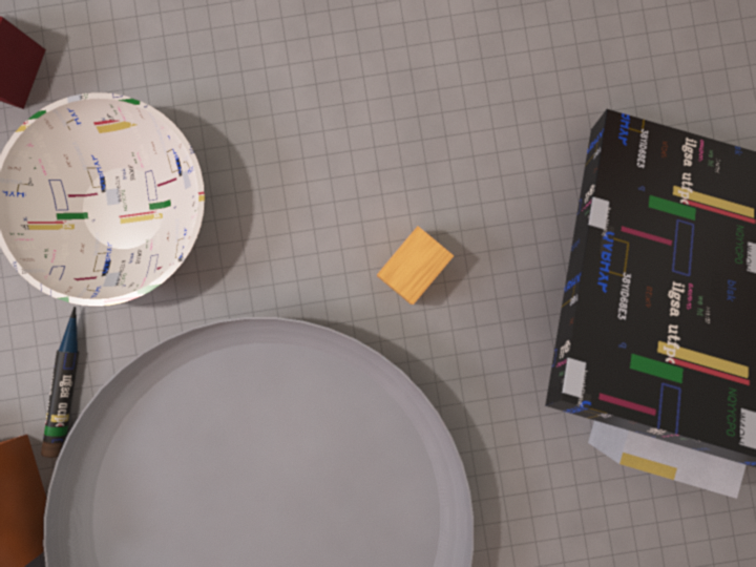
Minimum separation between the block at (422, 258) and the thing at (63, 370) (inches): 7.8 inches
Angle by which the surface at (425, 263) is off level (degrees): 0 deg
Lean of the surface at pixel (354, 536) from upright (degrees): 90 deg
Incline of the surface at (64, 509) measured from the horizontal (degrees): 55 deg
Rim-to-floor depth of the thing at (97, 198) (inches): 1.4 inches
